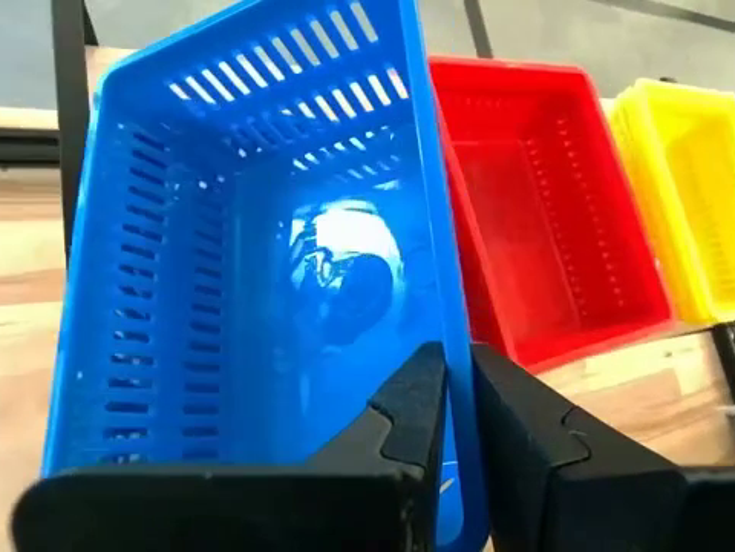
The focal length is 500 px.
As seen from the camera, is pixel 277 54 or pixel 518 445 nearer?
pixel 518 445

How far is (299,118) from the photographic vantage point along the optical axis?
8.54 inches

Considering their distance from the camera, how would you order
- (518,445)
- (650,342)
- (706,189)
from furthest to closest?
(650,342) > (706,189) > (518,445)

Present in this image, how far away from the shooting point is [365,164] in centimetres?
21.2

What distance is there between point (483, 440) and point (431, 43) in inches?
72.21

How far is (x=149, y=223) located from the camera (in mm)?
202

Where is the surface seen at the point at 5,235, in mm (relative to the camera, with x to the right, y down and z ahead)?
(-240, -27, 355)

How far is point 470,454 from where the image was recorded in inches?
3.71

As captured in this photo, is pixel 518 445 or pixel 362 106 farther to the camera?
pixel 362 106

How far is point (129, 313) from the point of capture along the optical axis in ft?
0.614

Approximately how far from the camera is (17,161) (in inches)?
14.51

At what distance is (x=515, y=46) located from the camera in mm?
1846

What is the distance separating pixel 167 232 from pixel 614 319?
0.249m

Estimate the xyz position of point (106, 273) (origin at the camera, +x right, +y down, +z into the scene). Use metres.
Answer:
(-0.090, -0.001, 0.181)

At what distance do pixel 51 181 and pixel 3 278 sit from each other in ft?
0.243

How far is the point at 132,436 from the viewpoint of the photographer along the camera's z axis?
6.87 inches
